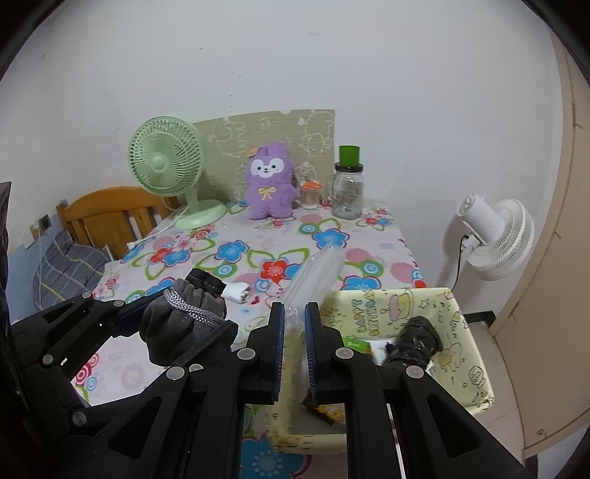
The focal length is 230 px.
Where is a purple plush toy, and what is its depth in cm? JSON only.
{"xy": [271, 188], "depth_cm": 57.6}
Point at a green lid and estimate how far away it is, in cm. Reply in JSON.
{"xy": [349, 156], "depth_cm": 49.9}
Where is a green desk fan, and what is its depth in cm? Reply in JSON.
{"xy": [166, 165], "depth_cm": 45.4}
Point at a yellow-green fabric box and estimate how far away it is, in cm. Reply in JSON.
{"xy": [468, 353], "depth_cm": 15.8}
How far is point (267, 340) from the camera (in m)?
0.090
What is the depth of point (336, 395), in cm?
6.6
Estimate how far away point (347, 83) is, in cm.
49.5
